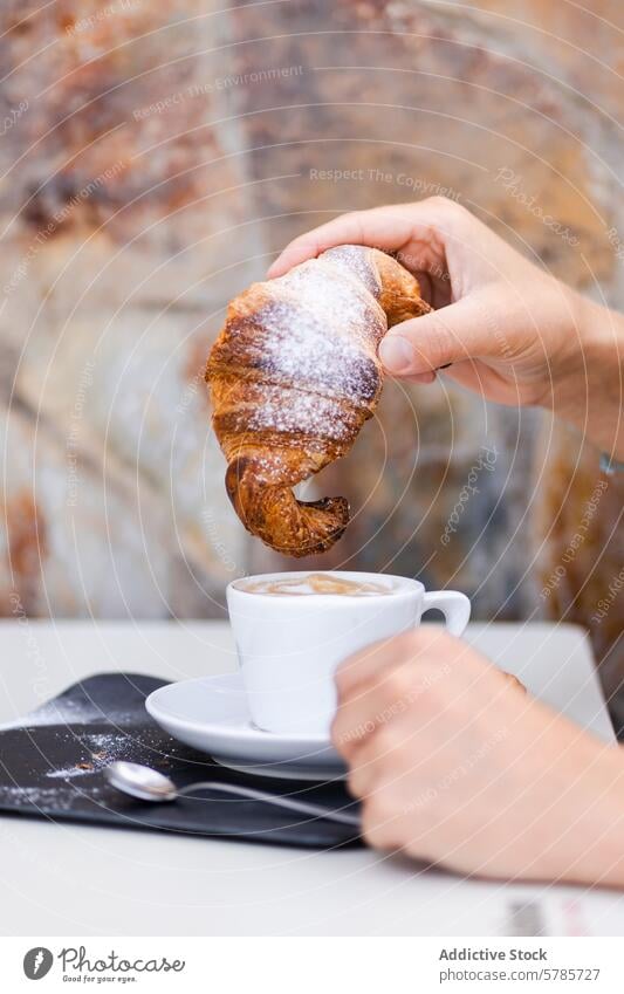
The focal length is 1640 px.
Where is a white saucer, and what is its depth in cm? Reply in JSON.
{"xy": [237, 734], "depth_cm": 67.7}
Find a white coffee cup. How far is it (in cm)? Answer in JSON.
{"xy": [319, 641], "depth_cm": 70.0}
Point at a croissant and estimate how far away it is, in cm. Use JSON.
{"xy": [302, 385], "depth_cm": 71.4}
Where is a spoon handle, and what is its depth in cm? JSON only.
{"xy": [274, 801], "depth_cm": 66.7}
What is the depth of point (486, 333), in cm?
83.0
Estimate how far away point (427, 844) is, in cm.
63.0
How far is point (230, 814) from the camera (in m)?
0.658
